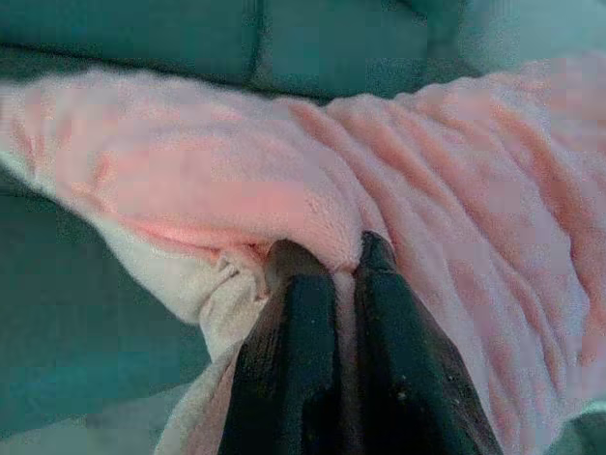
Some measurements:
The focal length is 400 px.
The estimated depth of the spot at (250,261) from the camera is 4in.
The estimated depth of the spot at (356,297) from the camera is 3in.
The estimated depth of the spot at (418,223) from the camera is 5in.
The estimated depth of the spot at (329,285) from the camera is 3in.
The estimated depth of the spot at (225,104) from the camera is 5in.
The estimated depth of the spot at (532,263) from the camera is 5in.
